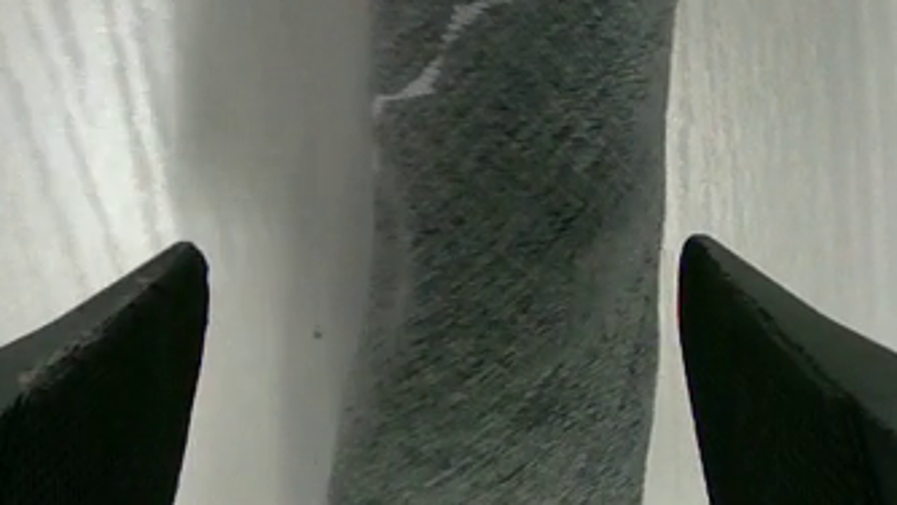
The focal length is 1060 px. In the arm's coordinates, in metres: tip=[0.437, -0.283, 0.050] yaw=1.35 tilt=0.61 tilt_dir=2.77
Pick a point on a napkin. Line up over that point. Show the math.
Napkin: pixel (525, 192)
Where the gripper would land: (432, 246)
Offset right in the image ~ 0.013 m
Offset up in the image ~ 0.009 m
Image right, in the arm's axes = (cos(yaw), sin(yaw)) = (cos(1.35), sin(1.35)) = (0.219, 0.976)
Image up, in the arm's axes = (-sin(yaw), cos(yaw)) = (-0.976, 0.219)
Move = offset right * image right + offset up * image up = 0.013 * (0.219, 0.976) + 0.009 * (-0.976, 0.219) = (-0.006, 0.015) m
Goal = tip + move = (0.437, -0.283) + (-0.006, 0.015) = (0.431, -0.268) m
Distance to move = sqrt((-0.006)**2 + 0.015**2) = 0.016 m
Already lined up (within 0.02 m)? 0.016 < 0.02, so yes
